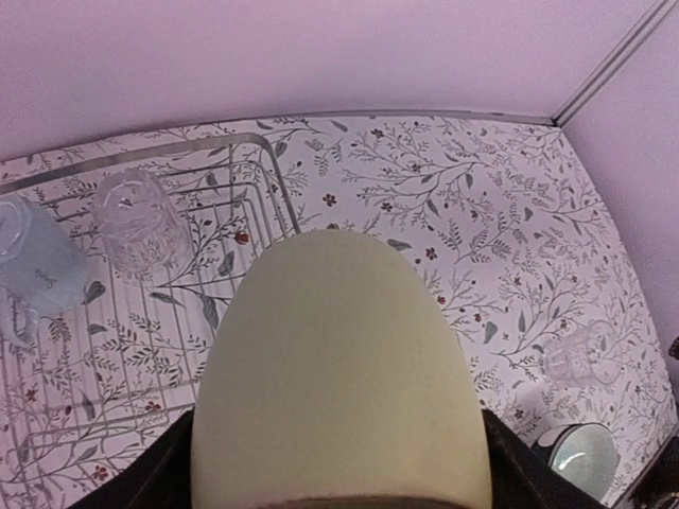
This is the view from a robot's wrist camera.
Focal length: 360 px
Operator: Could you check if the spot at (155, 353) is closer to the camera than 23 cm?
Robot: No
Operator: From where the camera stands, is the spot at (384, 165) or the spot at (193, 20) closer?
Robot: spot at (193, 20)
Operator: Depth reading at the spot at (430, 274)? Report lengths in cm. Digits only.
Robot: 42.9
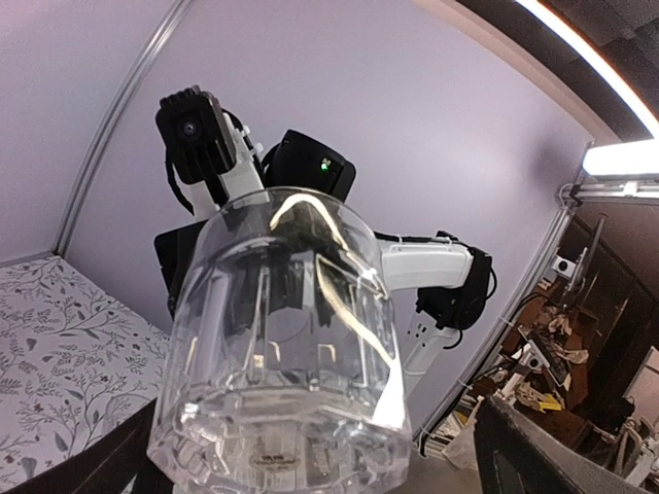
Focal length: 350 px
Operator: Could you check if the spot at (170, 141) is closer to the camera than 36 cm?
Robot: Yes
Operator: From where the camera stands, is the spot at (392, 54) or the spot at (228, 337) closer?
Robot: spot at (228, 337)
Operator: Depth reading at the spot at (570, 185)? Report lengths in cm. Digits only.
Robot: 67.8
